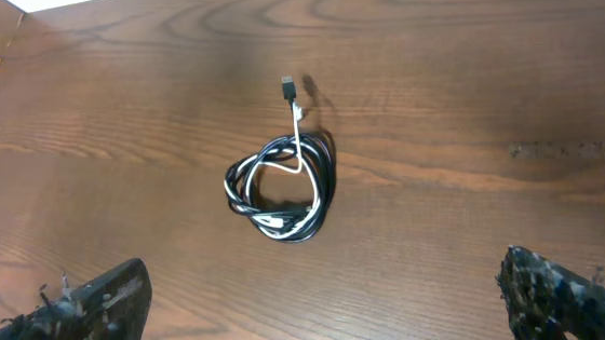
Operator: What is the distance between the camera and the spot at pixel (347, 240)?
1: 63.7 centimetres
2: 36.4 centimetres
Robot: 2
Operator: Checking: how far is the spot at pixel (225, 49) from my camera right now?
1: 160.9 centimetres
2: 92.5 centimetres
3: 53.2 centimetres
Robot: 3
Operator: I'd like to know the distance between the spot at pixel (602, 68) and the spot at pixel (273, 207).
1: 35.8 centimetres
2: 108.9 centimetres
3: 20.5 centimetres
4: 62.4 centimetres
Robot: 1
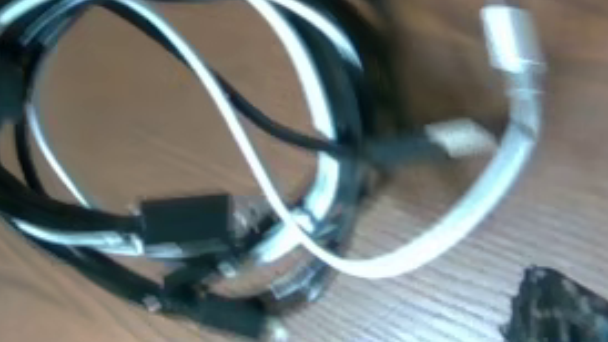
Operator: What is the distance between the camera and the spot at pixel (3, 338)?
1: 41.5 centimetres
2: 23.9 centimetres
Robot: 1
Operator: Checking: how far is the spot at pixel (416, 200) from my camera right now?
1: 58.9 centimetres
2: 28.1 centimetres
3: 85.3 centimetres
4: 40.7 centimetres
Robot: 2
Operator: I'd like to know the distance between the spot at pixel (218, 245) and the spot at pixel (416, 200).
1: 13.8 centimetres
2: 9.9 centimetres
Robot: 2
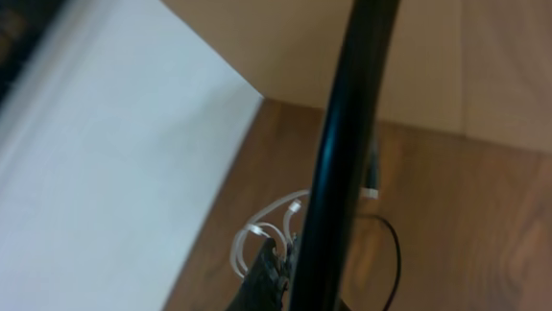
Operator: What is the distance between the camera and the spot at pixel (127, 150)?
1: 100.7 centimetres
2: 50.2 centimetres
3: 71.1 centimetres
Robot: 2
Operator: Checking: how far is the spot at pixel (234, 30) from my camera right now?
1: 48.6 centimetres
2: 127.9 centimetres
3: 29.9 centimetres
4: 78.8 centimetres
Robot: 1
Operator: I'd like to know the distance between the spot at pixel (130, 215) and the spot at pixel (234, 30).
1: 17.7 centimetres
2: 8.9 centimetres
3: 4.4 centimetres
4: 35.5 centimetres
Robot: 4
